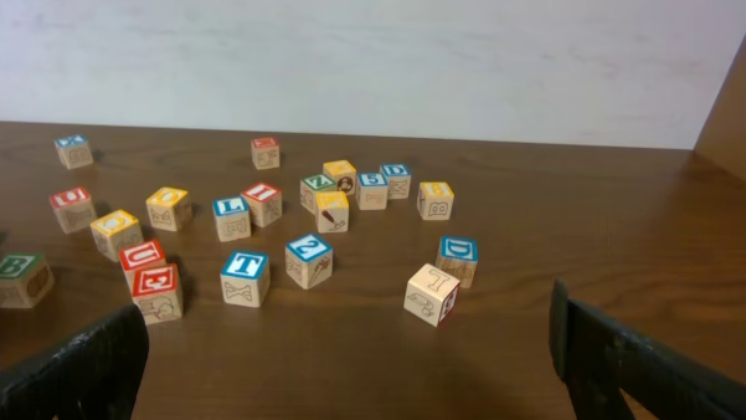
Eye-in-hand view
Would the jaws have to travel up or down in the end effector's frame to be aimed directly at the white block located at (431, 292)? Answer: down
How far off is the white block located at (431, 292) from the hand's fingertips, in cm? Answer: 22.0
